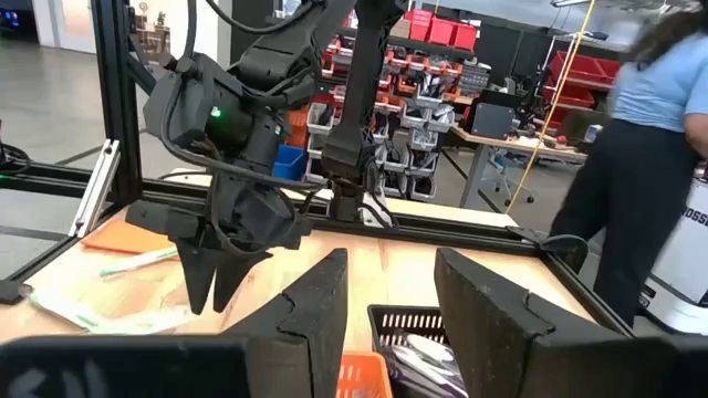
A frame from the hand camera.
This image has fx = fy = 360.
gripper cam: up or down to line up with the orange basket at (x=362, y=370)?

down

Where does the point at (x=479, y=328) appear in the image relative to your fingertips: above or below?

below

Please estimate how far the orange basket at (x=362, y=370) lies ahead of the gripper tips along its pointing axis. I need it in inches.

5.5 inches

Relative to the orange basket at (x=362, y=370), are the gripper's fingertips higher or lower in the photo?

higher

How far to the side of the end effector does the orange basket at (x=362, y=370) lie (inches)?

left: 0.2 inches

